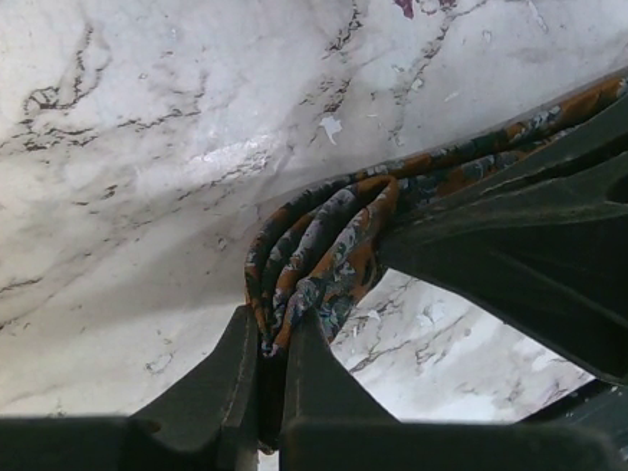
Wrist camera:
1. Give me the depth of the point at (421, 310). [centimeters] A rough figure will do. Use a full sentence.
In camera coordinates, the point at (421, 310) has a depth of 23 centimeters.
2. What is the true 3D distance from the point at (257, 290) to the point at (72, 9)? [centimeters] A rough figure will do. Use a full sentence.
In the real scene, the point at (257, 290) and the point at (72, 9) are separated by 8 centimeters, point to point.
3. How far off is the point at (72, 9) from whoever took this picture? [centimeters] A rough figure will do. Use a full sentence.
The estimated depth of the point at (72, 9) from the camera is 14 centimeters.
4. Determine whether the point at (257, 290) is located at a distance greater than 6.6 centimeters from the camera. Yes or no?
Yes.
